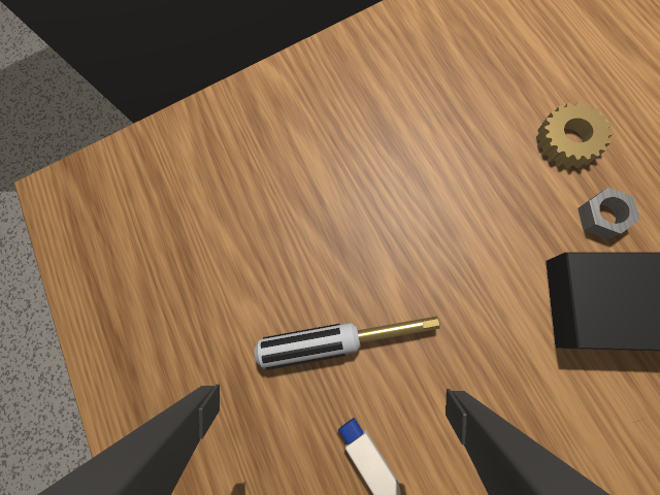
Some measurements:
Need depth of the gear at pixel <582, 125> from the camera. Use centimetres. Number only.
25.0
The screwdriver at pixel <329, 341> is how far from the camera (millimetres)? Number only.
223
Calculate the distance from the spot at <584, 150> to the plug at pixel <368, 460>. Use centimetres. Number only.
23.0
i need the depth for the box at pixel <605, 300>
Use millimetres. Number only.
206
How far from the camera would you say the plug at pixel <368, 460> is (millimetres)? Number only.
214
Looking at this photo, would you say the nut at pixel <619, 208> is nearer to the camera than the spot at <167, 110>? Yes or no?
Yes
